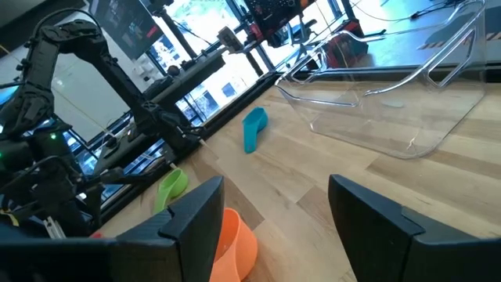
Prompt: Estimate the camera's range to the orange cup.
Response: 276 mm

Prompt: Up or down, and how much, to bring the fingers in line with the orange cup in the wrist camera picture?
Response: Down 146 mm

Prompt: right shift needed to reach the orange cup?
Response: No

